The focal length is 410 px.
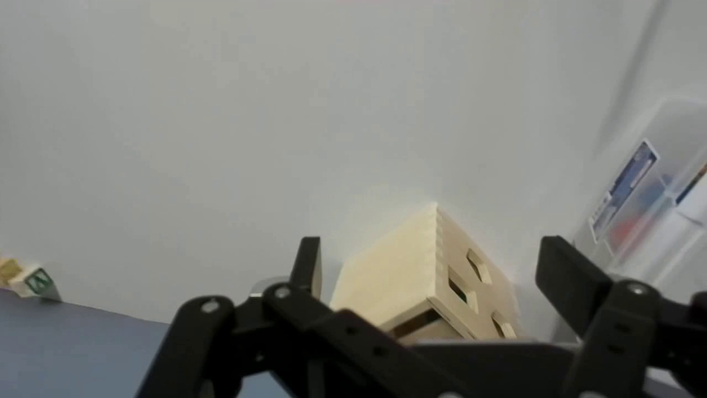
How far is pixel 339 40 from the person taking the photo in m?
0.359

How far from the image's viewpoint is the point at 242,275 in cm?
52.8

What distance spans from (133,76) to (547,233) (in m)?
0.452

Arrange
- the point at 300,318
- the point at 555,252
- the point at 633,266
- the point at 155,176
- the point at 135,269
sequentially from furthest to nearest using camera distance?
the point at 135,269, the point at 155,176, the point at 633,266, the point at 555,252, the point at 300,318

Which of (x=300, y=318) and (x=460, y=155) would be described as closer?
(x=300, y=318)

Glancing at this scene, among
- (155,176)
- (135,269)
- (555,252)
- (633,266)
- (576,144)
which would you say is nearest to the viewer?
(555,252)

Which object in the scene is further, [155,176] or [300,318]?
[155,176]

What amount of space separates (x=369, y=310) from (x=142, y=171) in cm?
31.6

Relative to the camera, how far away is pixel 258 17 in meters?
0.363

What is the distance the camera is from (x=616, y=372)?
76mm

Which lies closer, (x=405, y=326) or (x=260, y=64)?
(x=405, y=326)

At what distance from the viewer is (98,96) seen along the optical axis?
437 mm

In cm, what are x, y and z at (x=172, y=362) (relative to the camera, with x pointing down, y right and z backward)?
(3.5, -4.0, -8.8)

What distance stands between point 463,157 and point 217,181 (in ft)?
0.891

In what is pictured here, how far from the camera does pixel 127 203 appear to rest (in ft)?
1.660

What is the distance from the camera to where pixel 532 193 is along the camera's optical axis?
1.289ft

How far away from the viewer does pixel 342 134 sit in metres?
0.402

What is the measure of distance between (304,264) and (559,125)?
0.310 m

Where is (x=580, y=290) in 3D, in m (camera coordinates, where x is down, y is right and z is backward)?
(0.029, 0.072, -0.130)

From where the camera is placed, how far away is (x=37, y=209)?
1.786 feet

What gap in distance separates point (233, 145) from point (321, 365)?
0.372 m

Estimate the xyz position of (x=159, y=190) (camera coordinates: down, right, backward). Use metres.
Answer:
(-0.013, -0.235, -0.485)

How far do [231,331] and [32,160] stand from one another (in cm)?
54.5
